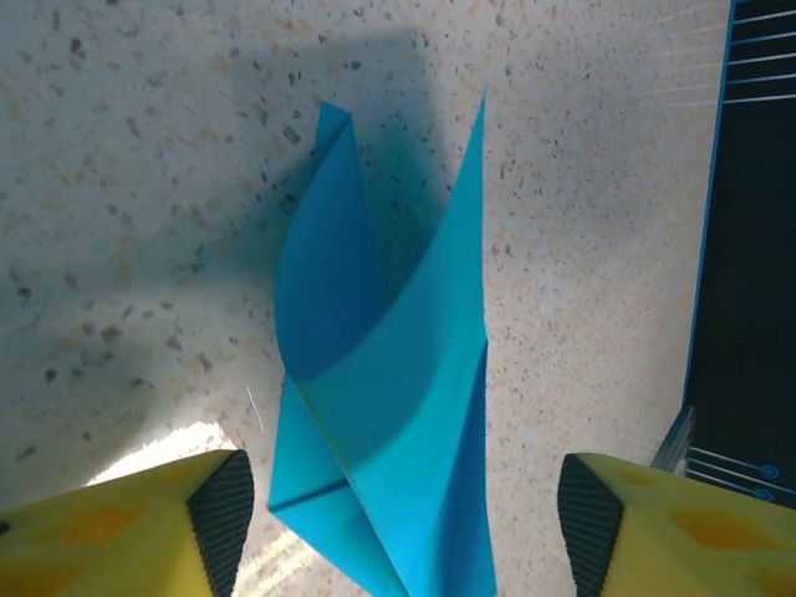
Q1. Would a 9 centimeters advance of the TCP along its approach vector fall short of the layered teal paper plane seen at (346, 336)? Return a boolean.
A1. false

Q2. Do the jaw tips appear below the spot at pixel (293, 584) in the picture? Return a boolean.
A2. false

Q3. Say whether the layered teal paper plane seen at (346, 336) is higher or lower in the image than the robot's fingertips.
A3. higher

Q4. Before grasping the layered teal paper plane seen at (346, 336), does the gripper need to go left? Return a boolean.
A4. true

